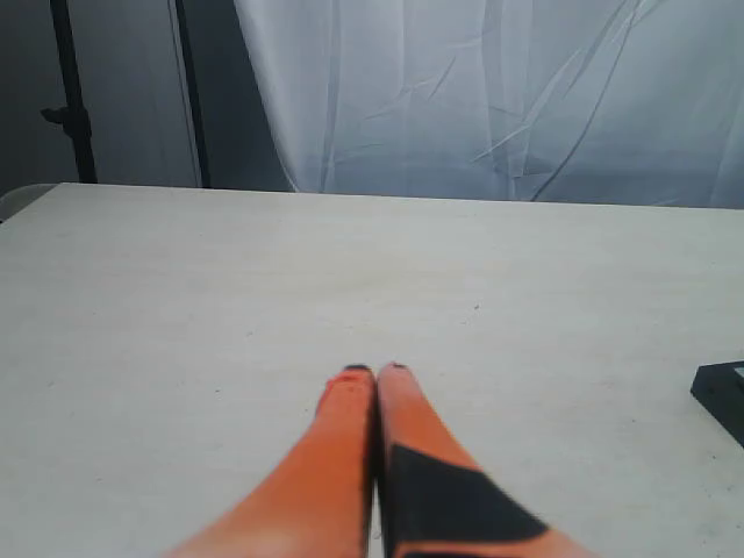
Which way is the black network box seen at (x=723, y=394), left or right of the gripper jaws?
[A] right [B] left
Answer: A
How far is the black network box in front of your fingers, counting only the gripper's forward direction?
[A] 8.7 in [B] 12.2 in
Answer: A
